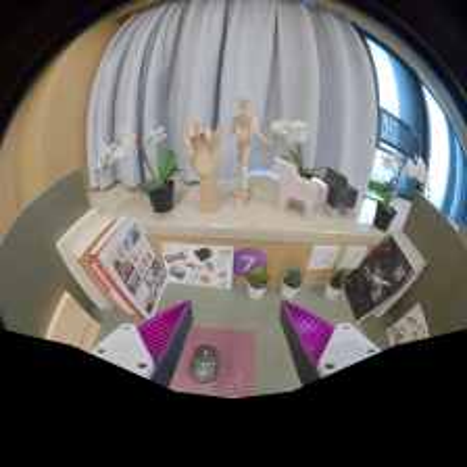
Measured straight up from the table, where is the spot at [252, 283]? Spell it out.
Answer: six centimetres
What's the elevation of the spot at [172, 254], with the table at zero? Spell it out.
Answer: eleven centimetres
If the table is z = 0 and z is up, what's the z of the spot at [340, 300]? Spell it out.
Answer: zero centimetres
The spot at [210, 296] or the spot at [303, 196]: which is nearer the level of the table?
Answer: the spot at [210, 296]
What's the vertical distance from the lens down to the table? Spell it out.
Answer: forty-seven centimetres
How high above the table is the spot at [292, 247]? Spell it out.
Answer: sixteen centimetres
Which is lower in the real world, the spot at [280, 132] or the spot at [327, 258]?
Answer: the spot at [327, 258]
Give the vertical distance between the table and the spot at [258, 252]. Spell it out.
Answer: thirteen centimetres
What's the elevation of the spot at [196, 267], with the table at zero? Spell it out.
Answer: seven centimetres
